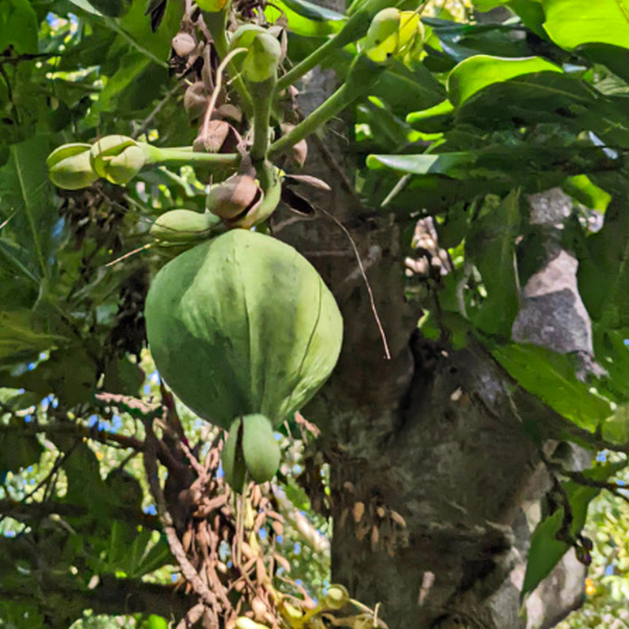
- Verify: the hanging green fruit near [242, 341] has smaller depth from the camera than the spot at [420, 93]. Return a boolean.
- True
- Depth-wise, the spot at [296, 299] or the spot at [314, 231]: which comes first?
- The spot at [296, 299], it seems.
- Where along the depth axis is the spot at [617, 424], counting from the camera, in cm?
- 105.0 cm, roughly.
